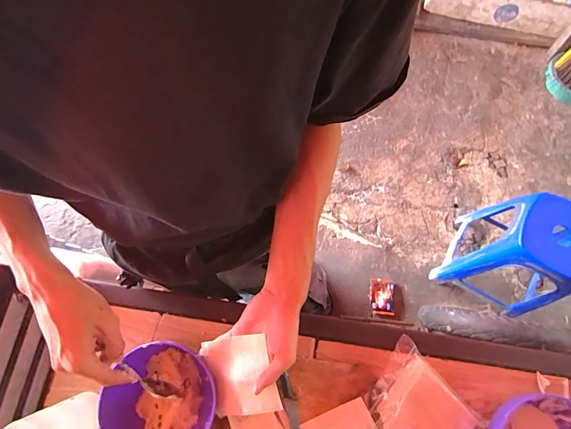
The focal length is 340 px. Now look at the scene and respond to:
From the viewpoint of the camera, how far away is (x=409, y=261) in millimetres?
1435

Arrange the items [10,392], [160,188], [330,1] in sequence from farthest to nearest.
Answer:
[10,392], [160,188], [330,1]

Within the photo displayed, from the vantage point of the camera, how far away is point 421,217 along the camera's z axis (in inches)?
58.97

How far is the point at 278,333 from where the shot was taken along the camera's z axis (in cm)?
42.1

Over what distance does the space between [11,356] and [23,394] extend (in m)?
0.07

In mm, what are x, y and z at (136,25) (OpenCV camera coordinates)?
(-82, -103, 184)

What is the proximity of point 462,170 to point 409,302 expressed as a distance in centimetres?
68.0

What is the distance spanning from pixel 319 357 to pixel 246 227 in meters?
0.25

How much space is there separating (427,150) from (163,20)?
63.25 inches

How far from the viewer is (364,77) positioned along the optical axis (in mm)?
339

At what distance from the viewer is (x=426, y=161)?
158.4 cm

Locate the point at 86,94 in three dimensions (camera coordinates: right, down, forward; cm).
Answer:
(-12.3, -7.4, 20.7)

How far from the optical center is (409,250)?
1.46 meters

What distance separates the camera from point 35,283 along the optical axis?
0.36 metres

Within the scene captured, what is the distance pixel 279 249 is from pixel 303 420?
26.7cm

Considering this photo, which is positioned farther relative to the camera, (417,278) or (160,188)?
(417,278)

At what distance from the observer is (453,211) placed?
151.5 centimetres

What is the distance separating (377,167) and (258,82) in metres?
1.41

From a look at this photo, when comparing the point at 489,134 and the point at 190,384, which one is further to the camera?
the point at 489,134

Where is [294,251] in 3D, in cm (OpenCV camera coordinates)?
(1.2, 4.8, 43.3)

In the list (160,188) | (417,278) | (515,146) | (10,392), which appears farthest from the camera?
(515,146)

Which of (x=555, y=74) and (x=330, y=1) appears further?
(x=555, y=74)

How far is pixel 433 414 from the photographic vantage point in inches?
19.18
